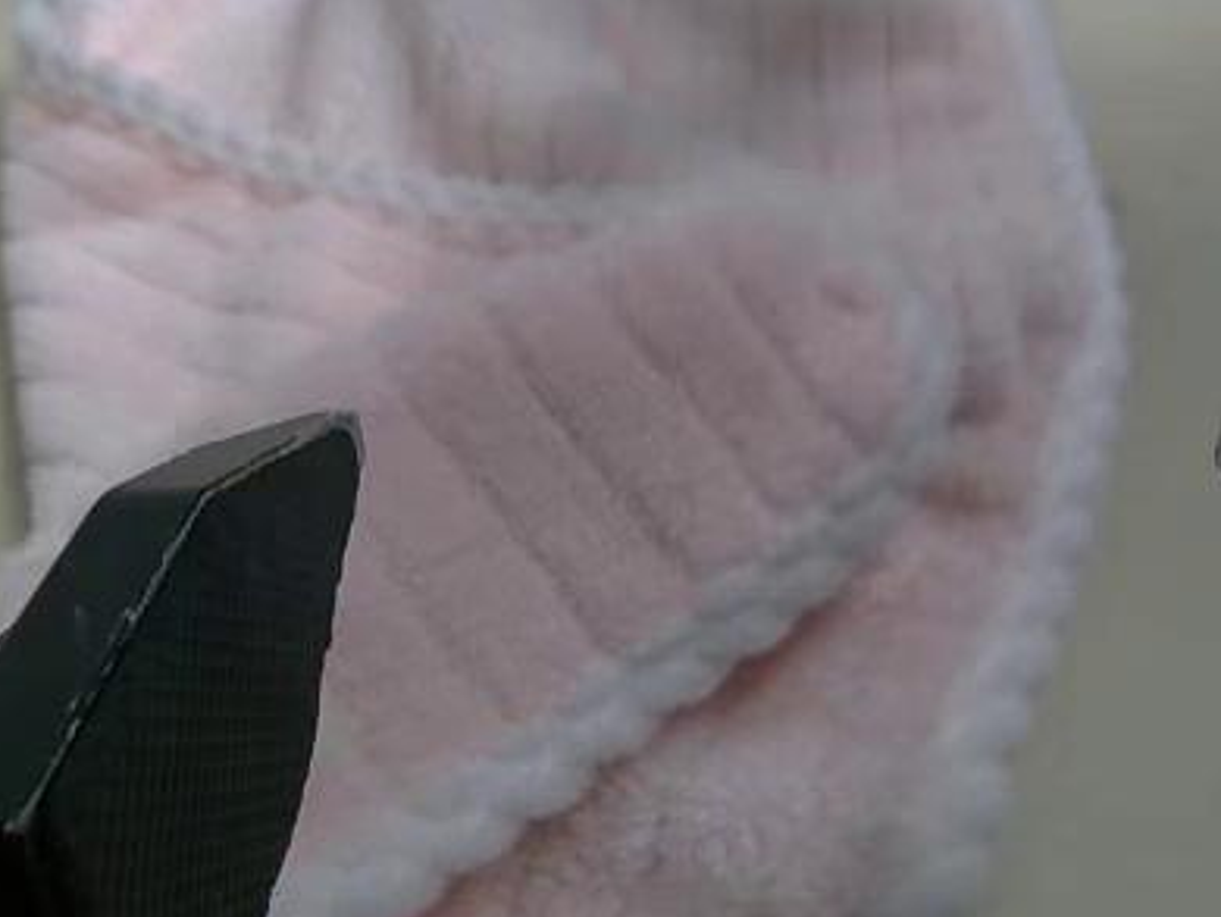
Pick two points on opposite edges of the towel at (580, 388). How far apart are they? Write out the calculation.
Actual size ≈ 17.1 cm
Edges: (20, 388), (1116, 388)
Size in the image = 1116 − 20 = 1096 px
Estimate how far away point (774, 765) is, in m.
0.138
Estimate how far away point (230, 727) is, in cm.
7.5
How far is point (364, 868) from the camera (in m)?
0.132
